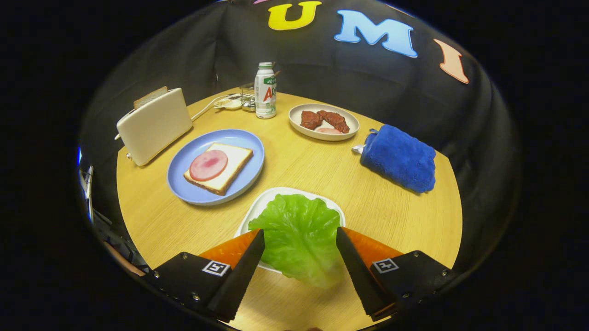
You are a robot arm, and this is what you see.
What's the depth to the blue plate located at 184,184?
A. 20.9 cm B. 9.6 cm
A.
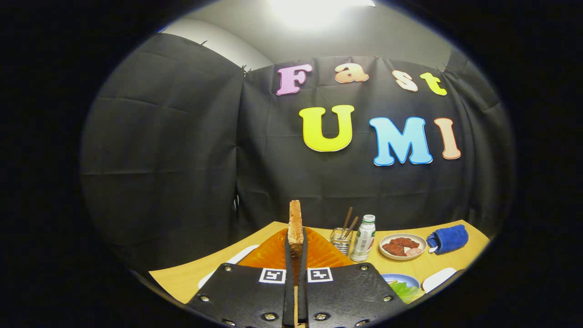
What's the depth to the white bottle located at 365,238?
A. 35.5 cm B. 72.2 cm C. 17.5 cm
A.
